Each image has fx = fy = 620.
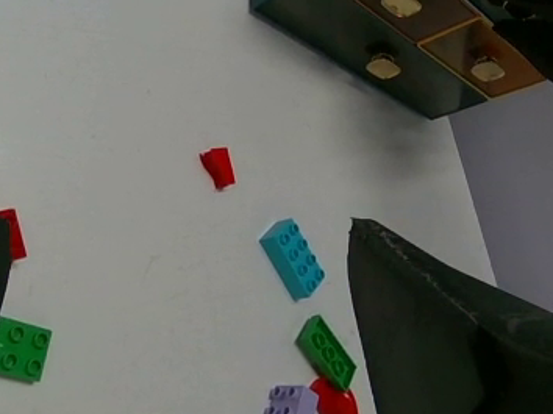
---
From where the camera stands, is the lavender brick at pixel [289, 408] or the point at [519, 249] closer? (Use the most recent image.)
lavender brick at pixel [289, 408]
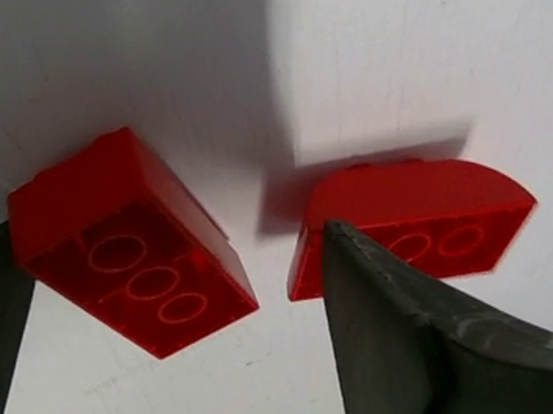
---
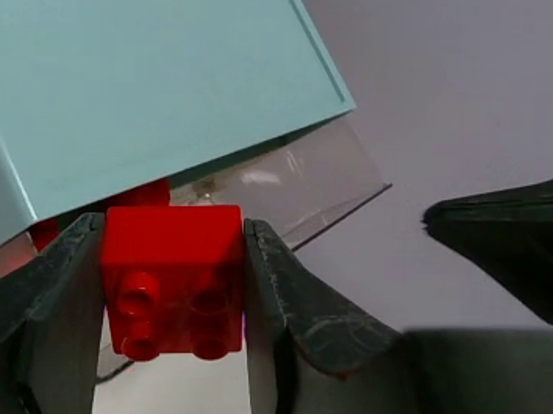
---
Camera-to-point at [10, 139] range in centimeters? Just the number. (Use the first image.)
38.8
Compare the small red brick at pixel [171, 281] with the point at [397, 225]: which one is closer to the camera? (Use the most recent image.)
small red brick at pixel [171, 281]
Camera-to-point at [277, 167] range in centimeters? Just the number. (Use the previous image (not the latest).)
16.3
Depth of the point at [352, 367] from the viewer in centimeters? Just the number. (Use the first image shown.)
57.7
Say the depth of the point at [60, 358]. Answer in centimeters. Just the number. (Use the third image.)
9.4
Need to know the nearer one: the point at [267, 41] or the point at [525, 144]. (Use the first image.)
point at [267, 41]
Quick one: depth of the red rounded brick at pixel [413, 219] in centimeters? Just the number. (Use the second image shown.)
16.0
